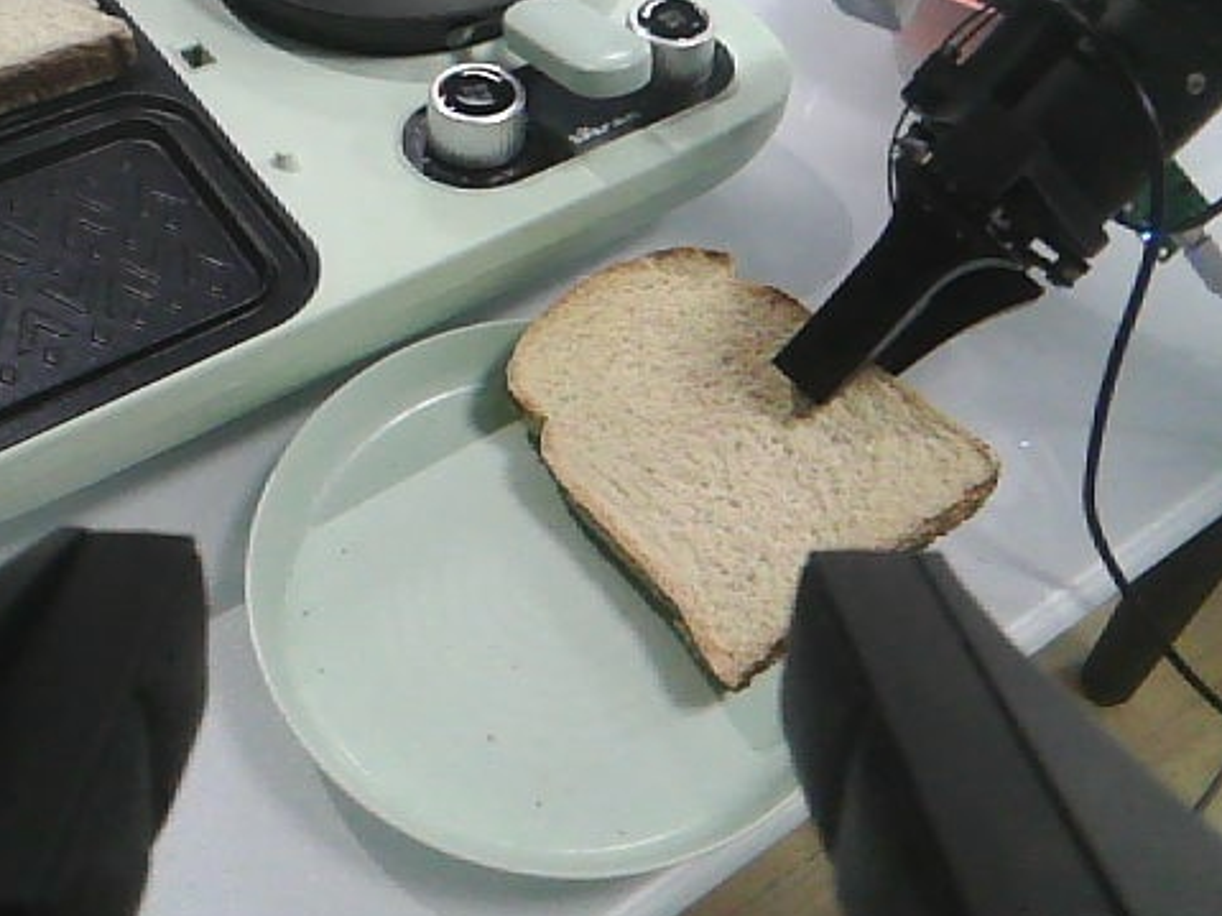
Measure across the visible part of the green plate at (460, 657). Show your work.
Actual size ≈ 16.8 cm
Edges: (320, 410), (656, 866)
Size in the image = √((656 - 320)² + (866 - 410)²) = 566 px
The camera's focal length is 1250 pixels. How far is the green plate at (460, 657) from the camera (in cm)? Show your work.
Depth = focal length · actual size / size in the image = 1250 · 16.8 / 566 = 37.1 cm
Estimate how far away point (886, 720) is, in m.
0.087
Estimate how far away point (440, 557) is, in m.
0.391
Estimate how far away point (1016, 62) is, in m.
0.353
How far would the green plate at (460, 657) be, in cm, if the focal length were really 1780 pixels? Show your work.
Depth = focal length · actual size / size in the image = 1780 · 16.8 / 566 = 52.8 cm
